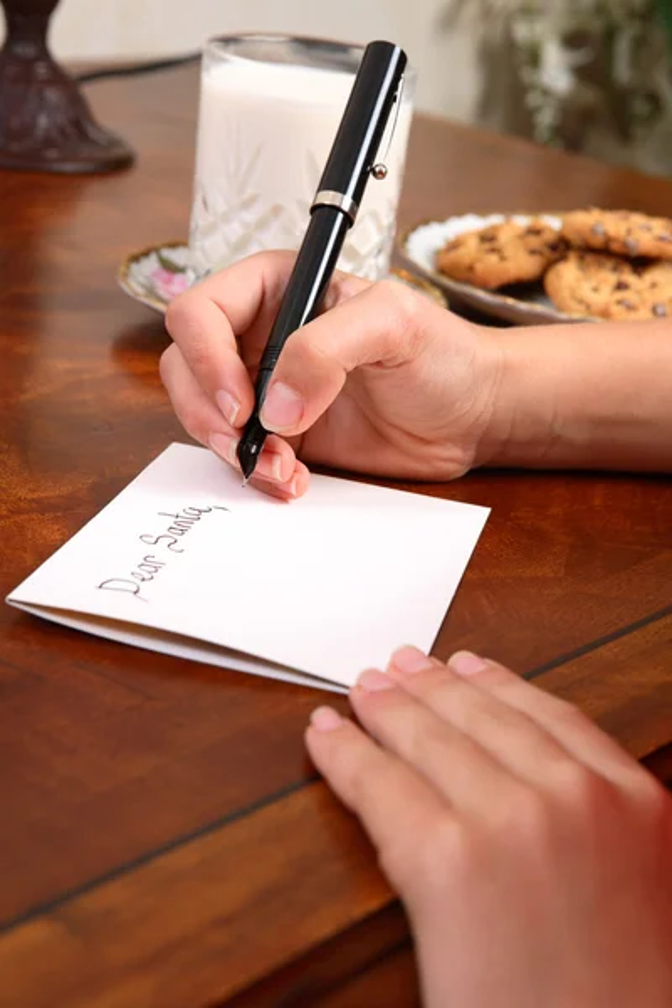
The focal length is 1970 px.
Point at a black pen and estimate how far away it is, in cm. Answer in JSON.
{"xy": [331, 217], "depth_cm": 67.8}
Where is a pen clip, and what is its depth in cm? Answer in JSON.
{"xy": [380, 165], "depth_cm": 70.5}
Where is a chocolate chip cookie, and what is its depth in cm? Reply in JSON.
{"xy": [501, 254], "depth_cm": 81.3}
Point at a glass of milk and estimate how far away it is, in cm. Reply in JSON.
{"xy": [283, 152], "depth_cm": 75.6}
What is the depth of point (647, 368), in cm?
71.9
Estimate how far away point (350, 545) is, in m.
0.628
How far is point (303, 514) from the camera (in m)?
0.645
